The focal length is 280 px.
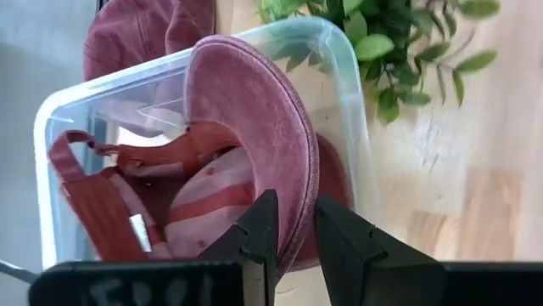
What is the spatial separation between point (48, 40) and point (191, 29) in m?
1.958

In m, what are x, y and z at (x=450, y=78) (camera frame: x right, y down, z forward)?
(0.172, -0.075, 0.265)

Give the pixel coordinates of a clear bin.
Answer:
[348,110]

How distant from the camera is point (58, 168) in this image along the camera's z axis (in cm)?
20.6

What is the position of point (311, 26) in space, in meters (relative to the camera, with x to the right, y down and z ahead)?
(0.023, -0.079, 0.168)

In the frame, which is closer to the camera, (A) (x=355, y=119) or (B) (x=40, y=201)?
(A) (x=355, y=119)

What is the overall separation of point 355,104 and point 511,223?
20.5 cm

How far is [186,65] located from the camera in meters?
0.189

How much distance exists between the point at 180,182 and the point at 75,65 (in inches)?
70.66

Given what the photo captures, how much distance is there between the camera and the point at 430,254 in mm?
264

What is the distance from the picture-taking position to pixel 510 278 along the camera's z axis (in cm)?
3.6

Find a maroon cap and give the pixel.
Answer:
(246, 161)

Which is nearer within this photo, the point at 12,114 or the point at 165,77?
the point at 165,77

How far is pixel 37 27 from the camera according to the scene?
5.578 feet

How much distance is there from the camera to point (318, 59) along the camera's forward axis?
181mm

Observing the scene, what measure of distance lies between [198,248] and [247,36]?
0.154 metres

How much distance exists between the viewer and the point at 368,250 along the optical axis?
63mm

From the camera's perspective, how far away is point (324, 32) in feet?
0.549

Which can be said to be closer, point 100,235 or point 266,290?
point 266,290
